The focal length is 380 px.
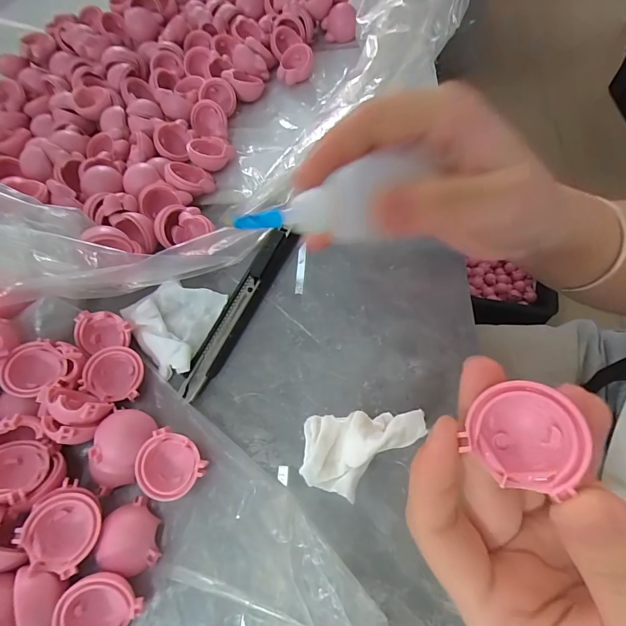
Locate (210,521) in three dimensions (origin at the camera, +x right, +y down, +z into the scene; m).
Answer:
(-0.048, 0.097, 0.176)

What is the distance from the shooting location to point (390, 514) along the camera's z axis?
0.565ft

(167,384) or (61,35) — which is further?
(61,35)

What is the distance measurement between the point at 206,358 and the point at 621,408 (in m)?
0.315

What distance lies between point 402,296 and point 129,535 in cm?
18.3

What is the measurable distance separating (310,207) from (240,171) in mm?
169

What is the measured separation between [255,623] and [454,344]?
156 millimetres

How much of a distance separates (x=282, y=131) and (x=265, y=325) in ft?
0.553

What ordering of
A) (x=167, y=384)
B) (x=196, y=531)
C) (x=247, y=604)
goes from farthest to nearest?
1. (x=167, y=384)
2. (x=196, y=531)
3. (x=247, y=604)

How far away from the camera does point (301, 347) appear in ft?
0.704

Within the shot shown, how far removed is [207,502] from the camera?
0.591 ft

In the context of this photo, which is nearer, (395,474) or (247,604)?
(247,604)

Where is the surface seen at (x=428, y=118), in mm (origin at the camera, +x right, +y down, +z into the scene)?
(47, -80, 154)

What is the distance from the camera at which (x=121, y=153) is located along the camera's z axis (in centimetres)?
28.4

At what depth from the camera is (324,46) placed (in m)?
0.352

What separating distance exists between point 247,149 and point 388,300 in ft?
0.552

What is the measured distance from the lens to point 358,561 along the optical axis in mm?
165

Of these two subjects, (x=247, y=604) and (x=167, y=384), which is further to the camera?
(x=167, y=384)

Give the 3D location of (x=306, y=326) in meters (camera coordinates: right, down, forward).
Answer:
(-0.004, 0.008, 0.221)

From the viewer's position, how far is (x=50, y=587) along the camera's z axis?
5.95 inches

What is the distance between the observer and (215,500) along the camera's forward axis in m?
0.180

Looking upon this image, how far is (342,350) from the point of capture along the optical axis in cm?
21.2

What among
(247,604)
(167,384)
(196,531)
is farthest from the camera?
(167,384)
